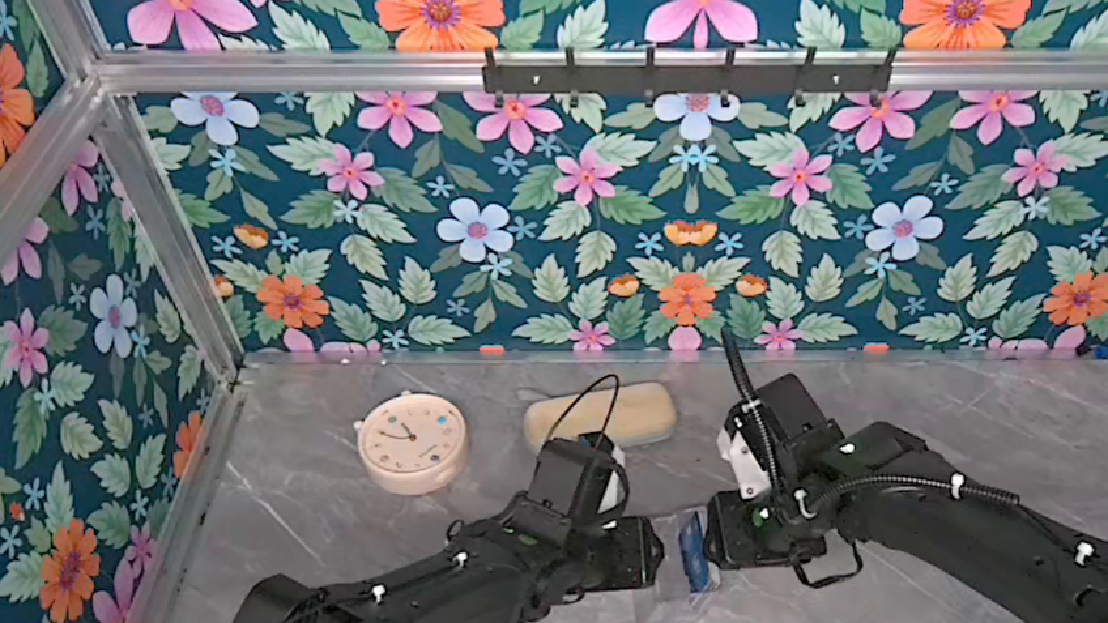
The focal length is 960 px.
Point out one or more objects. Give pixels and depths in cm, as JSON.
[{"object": "pink round clock", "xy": [412, 443], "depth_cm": 111.4}]
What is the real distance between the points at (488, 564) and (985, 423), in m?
0.735
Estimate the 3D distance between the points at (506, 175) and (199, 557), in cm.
54.3
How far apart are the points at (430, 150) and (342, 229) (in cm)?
15.9
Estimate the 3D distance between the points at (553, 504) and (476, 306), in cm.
52.1
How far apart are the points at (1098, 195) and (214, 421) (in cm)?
110.9
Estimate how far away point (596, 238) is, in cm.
113.3
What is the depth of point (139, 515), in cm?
109.0
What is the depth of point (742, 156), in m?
1.052
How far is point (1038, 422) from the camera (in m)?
1.169
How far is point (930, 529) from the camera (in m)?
0.627
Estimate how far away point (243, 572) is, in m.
1.030
